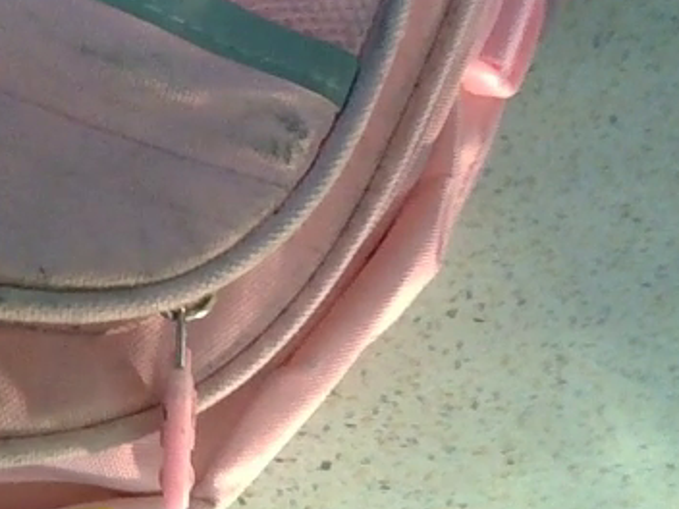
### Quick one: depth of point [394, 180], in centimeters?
Seen from the camera, point [394, 180] lies at a depth of 15.7 cm.

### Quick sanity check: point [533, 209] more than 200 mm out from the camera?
yes

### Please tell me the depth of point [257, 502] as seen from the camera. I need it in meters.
In this image, the depth of point [257, 502] is roughly 0.235 m.

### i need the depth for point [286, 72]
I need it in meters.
Seen from the camera, point [286, 72] lies at a depth of 0.117 m.

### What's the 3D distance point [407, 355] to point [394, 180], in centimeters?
Point [407, 355] and point [394, 180] sit about 11.9 cm from each other.

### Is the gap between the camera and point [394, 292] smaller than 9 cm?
no

